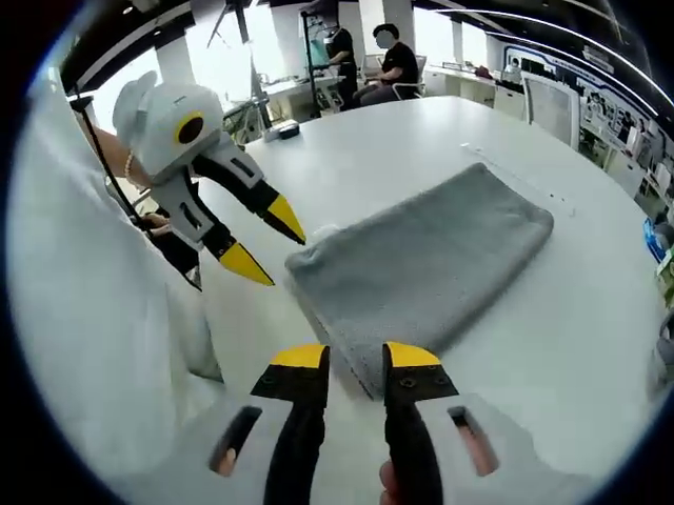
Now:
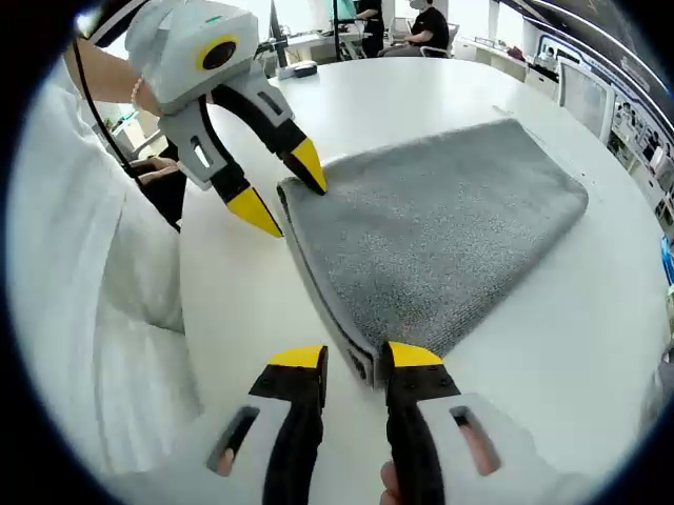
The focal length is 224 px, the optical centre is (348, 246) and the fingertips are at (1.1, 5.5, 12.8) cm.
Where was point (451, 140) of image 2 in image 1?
[422, 203]
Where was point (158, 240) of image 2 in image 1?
[191, 303]
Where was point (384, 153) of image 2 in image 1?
[367, 225]
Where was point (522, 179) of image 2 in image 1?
[487, 223]
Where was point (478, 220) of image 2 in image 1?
[449, 270]
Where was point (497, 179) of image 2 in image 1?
[464, 229]
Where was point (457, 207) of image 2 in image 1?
[431, 263]
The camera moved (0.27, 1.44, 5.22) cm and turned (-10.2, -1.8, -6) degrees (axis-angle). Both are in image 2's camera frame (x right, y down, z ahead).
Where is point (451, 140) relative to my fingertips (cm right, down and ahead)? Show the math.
Same point in image 1: (422, 203)
Lens distortion: too large to triangulate
Estimated depth ~ 20.8 cm
Right of the camera ~ 11.3 cm
Down from the camera ~ -11.7 cm
From the fingertips = (right, down, depth) - fingertips = (11.3, -11.7, 20.8) - (1.1, 5.5, 12.8) = (10.2, -17.2, 8.0) cm
Between the fingers? no
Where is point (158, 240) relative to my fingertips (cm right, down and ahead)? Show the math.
Same point in image 1: (191, 303)
Lens distortion: too large to triangulate
Estimated depth ~ 15.9 cm
Right of the camera ~ -18.6 cm
Down from the camera ~ -0.5 cm
From the fingertips = (right, down, depth) - fingertips = (-18.6, -0.5, 15.9) - (1.1, 5.5, 12.8) = (-19.7, -6.0, 3.1) cm
Between the fingers? no
